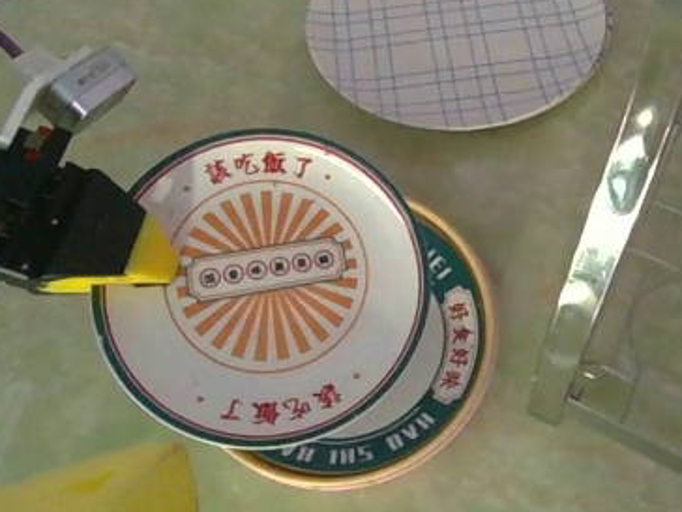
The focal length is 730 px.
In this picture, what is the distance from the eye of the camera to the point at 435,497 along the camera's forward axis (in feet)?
1.469

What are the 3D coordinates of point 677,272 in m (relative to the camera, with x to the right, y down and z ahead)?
(0.232, 0.013, 0.482)

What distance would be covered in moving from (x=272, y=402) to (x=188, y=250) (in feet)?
0.317

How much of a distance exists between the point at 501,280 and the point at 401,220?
0.124 m

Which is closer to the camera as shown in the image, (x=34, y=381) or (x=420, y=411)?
(x=420, y=411)

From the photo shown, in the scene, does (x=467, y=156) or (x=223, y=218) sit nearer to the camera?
(x=223, y=218)

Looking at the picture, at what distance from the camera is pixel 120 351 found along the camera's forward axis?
15.53 inches

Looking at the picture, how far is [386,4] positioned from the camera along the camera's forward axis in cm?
62.5

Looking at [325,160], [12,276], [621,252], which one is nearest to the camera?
[621,252]

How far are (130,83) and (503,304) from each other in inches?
10.77

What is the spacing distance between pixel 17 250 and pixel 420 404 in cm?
23.7

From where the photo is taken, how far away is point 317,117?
59.8cm

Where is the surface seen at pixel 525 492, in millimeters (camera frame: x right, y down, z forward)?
(111, 141, 439)

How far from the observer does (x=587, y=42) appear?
22.45 inches

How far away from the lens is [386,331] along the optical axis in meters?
0.404

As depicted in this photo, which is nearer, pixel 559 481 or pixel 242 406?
pixel 242 406

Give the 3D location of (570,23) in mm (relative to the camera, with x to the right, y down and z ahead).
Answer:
(194, -197, 586)

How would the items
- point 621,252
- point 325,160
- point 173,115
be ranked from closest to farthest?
point 621,252 < point 325,160 < point 173,115

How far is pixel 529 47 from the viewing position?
58.1cm

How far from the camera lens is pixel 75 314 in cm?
54.7

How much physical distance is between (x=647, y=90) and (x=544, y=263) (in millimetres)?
259

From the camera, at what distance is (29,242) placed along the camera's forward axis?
1.216 ft

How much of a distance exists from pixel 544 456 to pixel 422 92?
0.291m
